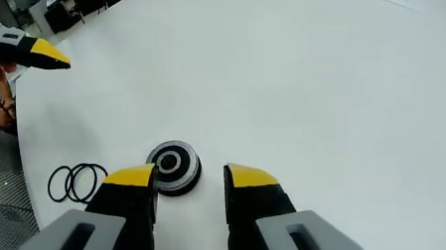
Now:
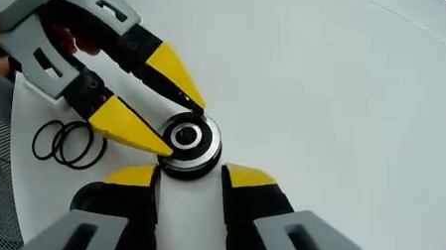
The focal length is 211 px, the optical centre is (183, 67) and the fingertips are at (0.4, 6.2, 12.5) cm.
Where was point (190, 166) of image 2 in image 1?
[176, 185]
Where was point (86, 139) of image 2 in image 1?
[92, 177]
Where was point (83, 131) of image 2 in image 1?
[88, 171]
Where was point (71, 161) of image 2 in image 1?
[83, 198]
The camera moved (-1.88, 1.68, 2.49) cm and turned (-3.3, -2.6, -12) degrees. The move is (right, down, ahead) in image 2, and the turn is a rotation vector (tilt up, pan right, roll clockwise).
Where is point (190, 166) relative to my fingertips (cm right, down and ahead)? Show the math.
In image 1: (176, 185)
Lens distortion: too large to triangulate
Depth by eye ≈ 11.1 cm
Right of the camera ≈ 0.4 cm
Down from the camera ≈ 5.7 cm
Offset = (right, down, depth) - fingertips = (0.4, 5.7, 11.1) - (0.4, 6.2, 12.5) = (0.0, -0.5, -1.4) cm
Is that point where the fingertips would close? yes
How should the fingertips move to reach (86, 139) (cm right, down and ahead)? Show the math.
In image 1: (92, 177)
Lens distortion: too large to triangulate
Depth by eye ≈ 15.6 cm
Right of the camera ≈ -8.0 cm
Down from the camera ≈ 6.0 cm
Offset = (right, down, depth) - fingertips = (-8.0, 6.0, 15.6) - (0.4, 6.2, 12.5) = (-8.4, -0.2, 3.1) cm
Is that point where the fingertips would close? no
